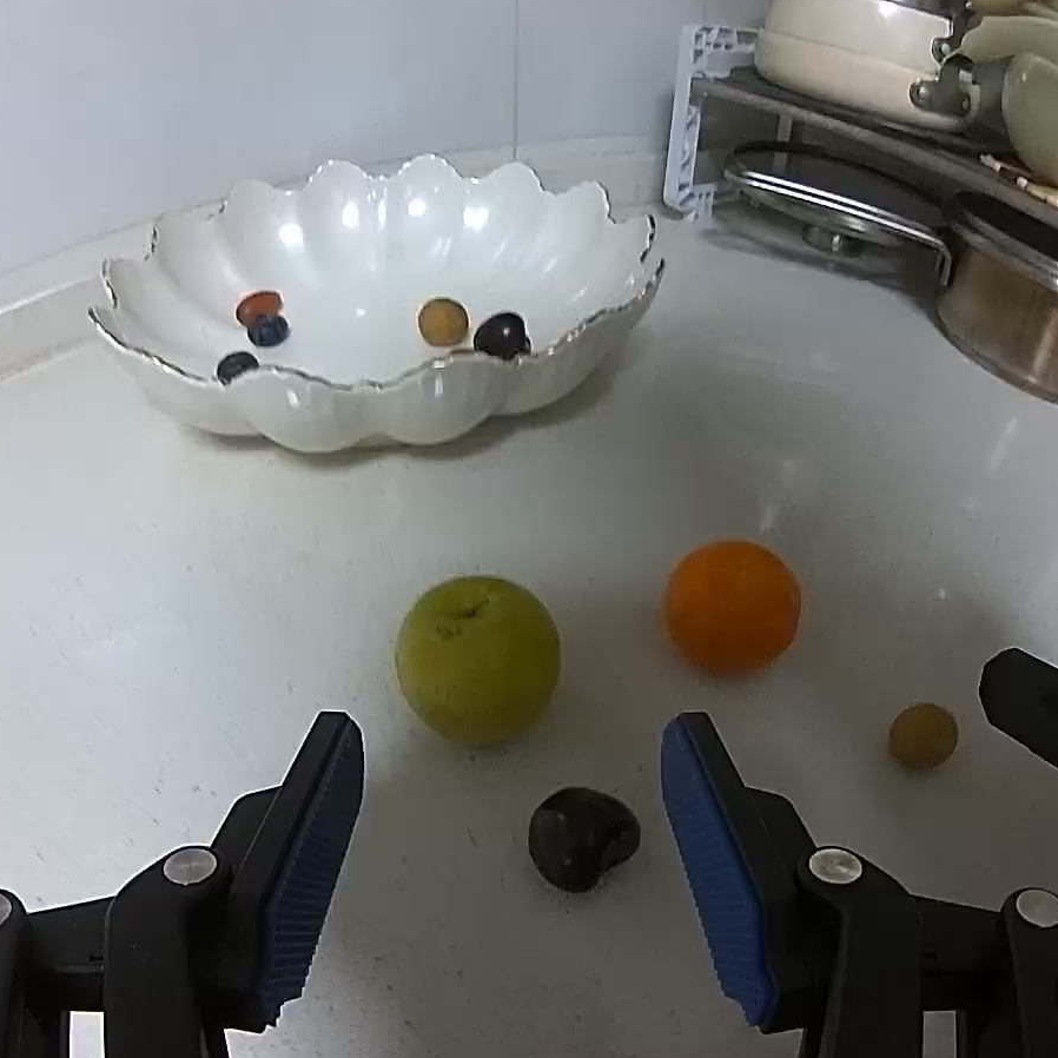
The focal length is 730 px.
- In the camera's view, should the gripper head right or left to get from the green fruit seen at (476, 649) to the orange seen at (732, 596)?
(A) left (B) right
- (B) right
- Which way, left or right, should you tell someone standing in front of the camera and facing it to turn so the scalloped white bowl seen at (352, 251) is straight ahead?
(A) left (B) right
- (B) right
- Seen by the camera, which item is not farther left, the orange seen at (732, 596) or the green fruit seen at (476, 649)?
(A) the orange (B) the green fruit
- (A) the orange
